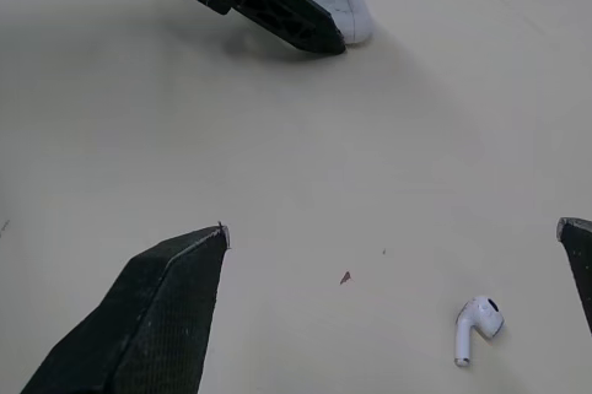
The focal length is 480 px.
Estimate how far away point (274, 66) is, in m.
0.308
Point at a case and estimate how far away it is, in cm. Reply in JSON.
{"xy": [339, 9], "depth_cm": 31.6}
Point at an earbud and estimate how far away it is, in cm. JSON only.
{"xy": [479, 311], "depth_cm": 21.0}
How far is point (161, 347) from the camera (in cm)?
6.9
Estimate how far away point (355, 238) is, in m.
0.237
